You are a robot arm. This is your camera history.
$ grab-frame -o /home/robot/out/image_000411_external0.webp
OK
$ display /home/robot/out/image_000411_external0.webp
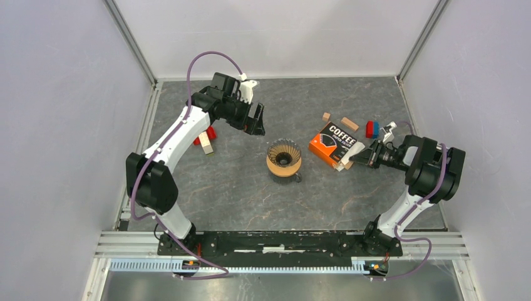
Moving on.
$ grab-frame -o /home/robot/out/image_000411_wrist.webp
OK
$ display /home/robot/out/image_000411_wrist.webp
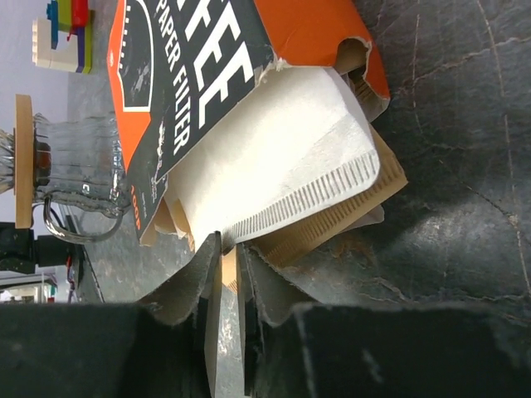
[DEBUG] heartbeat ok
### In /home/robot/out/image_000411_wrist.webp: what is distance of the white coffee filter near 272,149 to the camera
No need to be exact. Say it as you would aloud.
eleven centimetres

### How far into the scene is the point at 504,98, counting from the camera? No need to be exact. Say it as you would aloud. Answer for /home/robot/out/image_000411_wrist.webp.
ten centimetres

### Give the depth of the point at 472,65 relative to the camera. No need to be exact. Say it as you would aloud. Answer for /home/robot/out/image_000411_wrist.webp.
eleven centimetres

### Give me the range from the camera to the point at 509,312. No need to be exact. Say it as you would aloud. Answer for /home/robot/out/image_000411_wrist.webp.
ten centimetres

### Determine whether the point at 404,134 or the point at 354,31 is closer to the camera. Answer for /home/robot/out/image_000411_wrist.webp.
the point at 354,31

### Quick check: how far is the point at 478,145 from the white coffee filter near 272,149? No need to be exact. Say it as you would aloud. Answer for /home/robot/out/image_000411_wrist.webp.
six centimetres

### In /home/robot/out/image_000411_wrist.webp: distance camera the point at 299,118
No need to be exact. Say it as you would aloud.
ten centimetres

